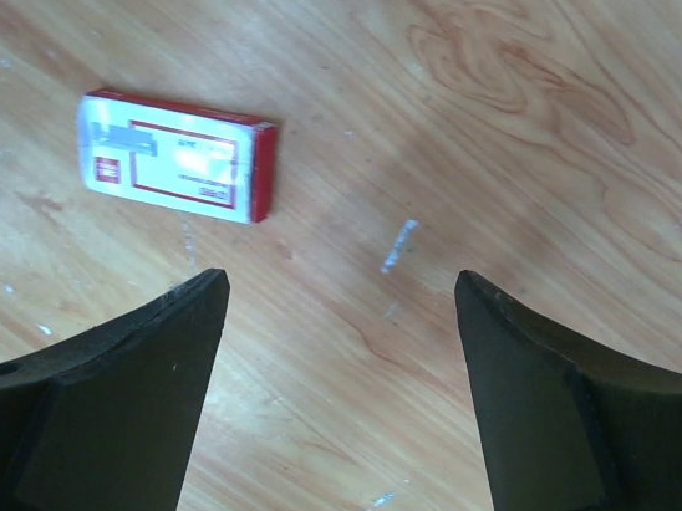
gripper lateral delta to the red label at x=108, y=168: left: 9.1 centimetres
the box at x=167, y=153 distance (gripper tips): 8.3 centimetres
